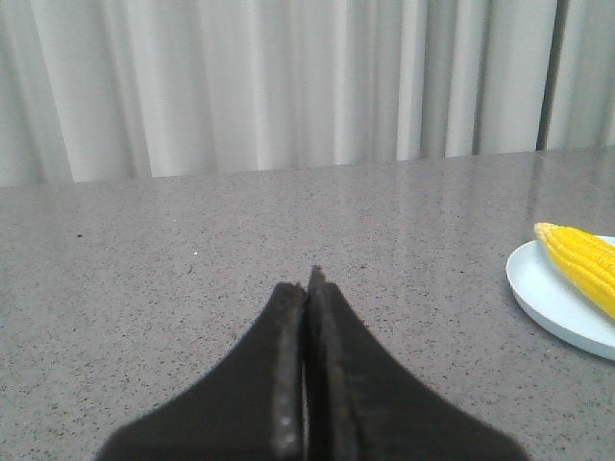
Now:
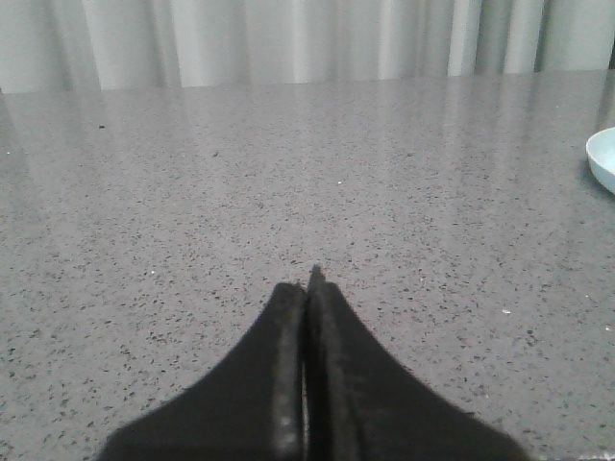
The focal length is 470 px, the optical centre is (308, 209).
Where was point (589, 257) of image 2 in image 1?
[506, 385]
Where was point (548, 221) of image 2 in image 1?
[475, 344]
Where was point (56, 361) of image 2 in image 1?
out of view
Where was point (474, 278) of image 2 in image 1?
hidden
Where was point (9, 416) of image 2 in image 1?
out of view
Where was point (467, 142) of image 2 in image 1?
[412, 248]
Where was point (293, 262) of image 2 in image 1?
hidden
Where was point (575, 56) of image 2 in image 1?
[506, 138]
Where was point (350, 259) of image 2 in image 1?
hidden
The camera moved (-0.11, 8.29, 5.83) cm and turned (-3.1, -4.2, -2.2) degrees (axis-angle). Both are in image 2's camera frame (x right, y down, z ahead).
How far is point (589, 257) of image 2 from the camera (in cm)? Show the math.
In image 1: (506, 385)
Lens distortion: small
With the camera's turn undone = (506, 385) rotated by (3.1, 4.2, 2.2) degrees = (537, 370)
Shift in y = 370 - 257 = 113 px
Pixels from centre = 370 - 209 = 161 px
Depth = (focal length * move down - pixels from centre * move ahead) / shift = (470 * 8.29 - 161 * 5.83) / 113 = (3896.3 - 938.63) / 113 = 2957.67 / 113 = 26.2 cm
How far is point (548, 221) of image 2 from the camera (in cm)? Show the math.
In image 1: (475, 344)
Lens distortion: small
With the camera's turn undone = (475, 344) rotated by (3.1, 4.2, 2.2) degrees = (507, 327)
Shift in y = 327 - 221 = 106 px
Pixels from centre = 327 - 209 = 118 px
Depth = (focal length * move down - pixels from centre * move ahead) / shift = (470 * 8.29 - 118 * 5.83) / 106 = (3896.3 - 687.94) / 106 = 3208.36 / 106 = 30.3 cm
